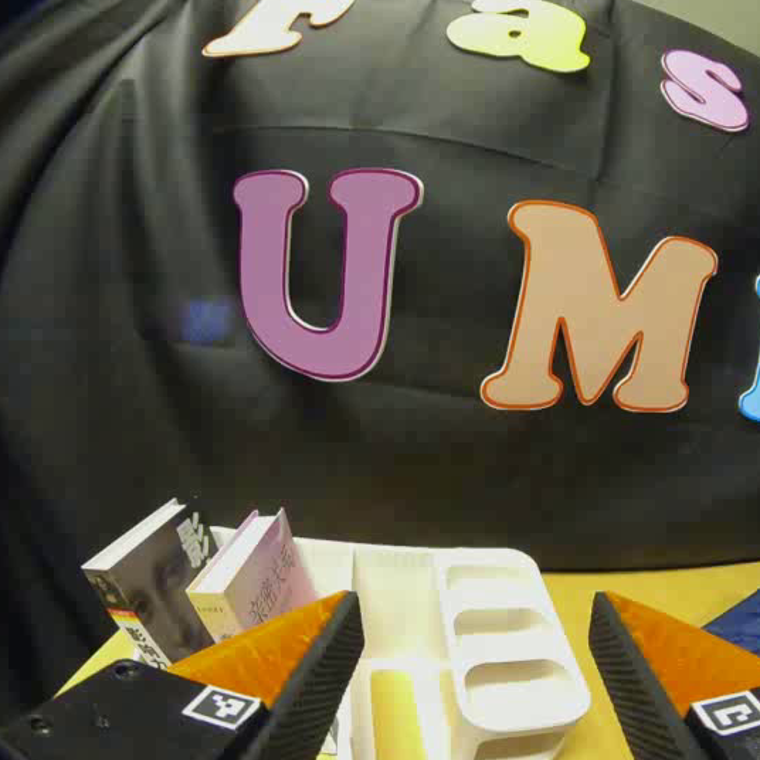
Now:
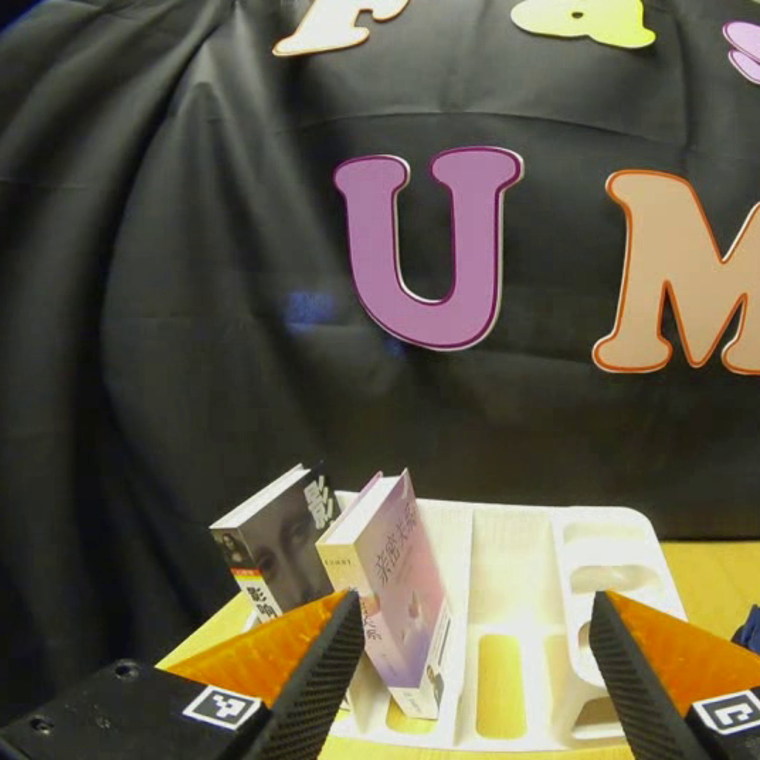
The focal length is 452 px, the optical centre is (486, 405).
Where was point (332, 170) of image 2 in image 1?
[232, 183]
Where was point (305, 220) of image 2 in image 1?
[200, 234]
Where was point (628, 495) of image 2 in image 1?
[512, 535]
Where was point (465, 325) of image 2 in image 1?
[351, 355]
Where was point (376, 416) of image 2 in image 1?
[257, 445]
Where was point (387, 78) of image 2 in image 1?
[306, 88]
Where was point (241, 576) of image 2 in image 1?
[118, 616]
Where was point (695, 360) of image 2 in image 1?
[586, 398]
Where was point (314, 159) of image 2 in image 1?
[218, 169]
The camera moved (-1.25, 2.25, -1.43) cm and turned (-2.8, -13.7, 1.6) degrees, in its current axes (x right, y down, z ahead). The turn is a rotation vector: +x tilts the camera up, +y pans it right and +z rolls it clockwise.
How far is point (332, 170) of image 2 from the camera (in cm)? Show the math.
Match in image 1: (232, 183)
Lens distortion: too large to triangulate
Depth by eye ≈ 55.5 cm
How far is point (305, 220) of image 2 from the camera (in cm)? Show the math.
Match in image 1: (200, 234)
Lens distortion: too large to triangulate
Depth by eye ≈ 58.9 cm
